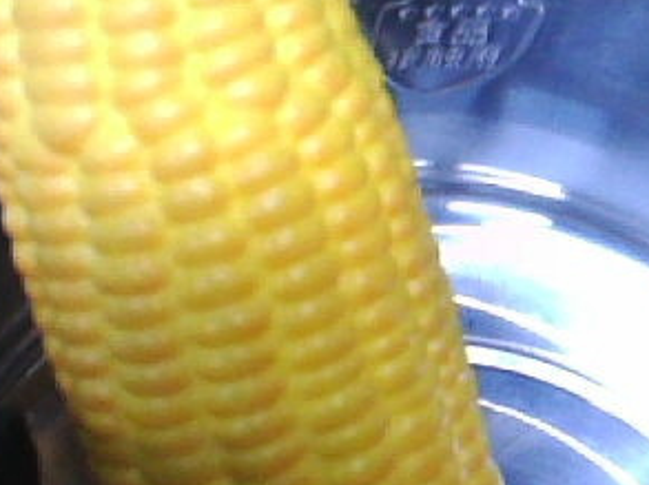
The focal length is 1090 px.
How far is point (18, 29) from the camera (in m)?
0.10
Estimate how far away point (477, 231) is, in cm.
20.6
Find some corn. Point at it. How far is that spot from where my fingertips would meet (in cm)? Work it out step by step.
Where the fingertips would meet: pixel (368, 466), depth ≈ 12.0 cm
Corn: pixel (198, 158), depth ≈ 10.4 cm
Forward = object depth - fingertip depth = 10.4 - 12.0 = -1.6 cm
Right of the fingertips ≈ -1.6 cm
Down from the fingertips ≈ -3.3 cm
Total distance = sqrt(forward^2 + right^2 + down^2) = sqrt((-1.6)^2 + (-1.6)^2 + (-3.3)^2) = 4.0 cm
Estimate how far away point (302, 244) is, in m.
0.11
